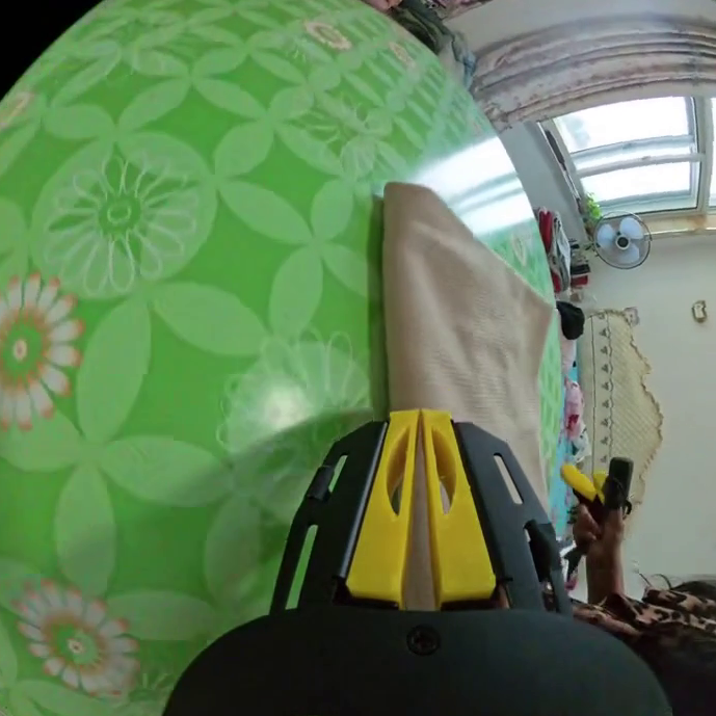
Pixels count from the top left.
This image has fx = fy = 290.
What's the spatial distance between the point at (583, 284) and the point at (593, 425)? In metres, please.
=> About 1.815 metres apart.
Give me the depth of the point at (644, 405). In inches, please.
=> 79.6 inches or so.
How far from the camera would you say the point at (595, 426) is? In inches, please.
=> It's 91.6 inches away.
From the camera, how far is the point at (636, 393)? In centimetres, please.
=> About 212.1 centimetres.
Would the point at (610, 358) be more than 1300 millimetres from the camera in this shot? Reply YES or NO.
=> YES
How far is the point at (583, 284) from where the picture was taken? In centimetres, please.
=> Roughly 295.1 centimetres.
